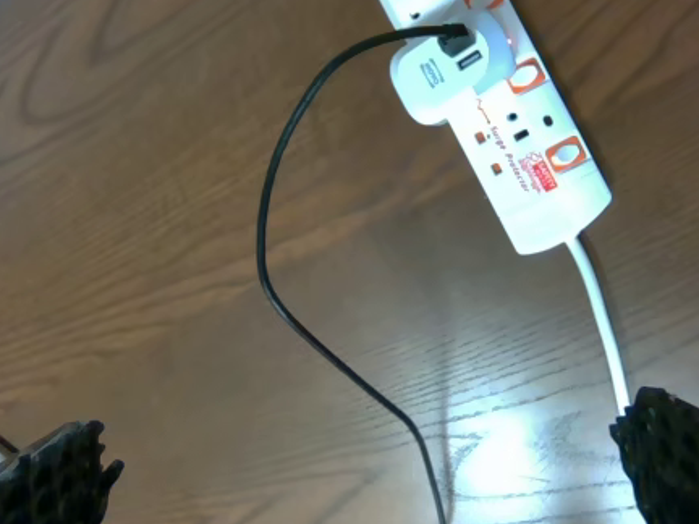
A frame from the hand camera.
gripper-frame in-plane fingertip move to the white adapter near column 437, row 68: 53 mm right, 45 mm up
